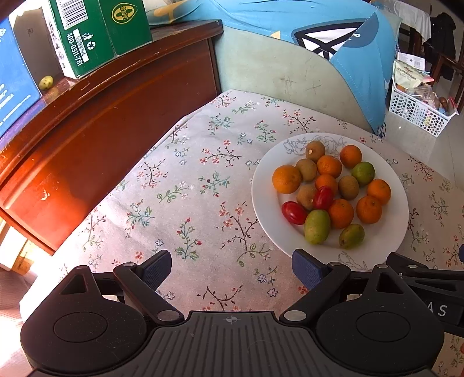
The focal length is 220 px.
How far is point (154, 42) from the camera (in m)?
0.23
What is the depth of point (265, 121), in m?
0.34
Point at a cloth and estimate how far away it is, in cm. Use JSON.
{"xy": [184, 200], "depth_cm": 27.5}
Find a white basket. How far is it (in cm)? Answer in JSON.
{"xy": [408, 108], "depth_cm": 78.1}
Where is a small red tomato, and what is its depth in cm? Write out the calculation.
Location: (293, 212)
Opposite edges: (290, 222), (297, 203)
Span in pixels = √((297 − 290)² + (222 − 203)²) = 20 px
True span ≈ 2.2 cm
Depth = focal length × true span ÷ span in pixels = 220 × 2.2 ÷ 20 = 24.2 cm
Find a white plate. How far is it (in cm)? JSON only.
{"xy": [384, 237], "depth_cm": 19.7}
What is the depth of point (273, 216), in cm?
23.3
